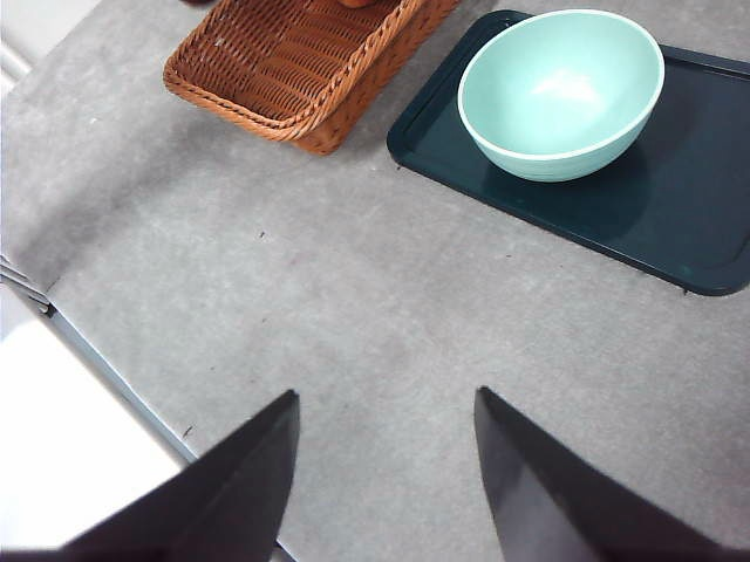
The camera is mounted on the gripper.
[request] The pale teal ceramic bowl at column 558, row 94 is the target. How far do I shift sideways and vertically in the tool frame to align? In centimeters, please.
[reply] right 12 centimeters, then up 6 centimeters
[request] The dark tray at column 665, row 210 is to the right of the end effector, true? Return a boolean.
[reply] true
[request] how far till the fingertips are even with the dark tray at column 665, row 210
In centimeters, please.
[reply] 21 centimeters
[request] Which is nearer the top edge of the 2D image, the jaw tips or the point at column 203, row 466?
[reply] the jaw tips
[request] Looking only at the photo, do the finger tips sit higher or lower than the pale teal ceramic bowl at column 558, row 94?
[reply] lower
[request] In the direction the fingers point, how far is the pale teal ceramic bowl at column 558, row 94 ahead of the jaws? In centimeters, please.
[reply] 30 centimeters
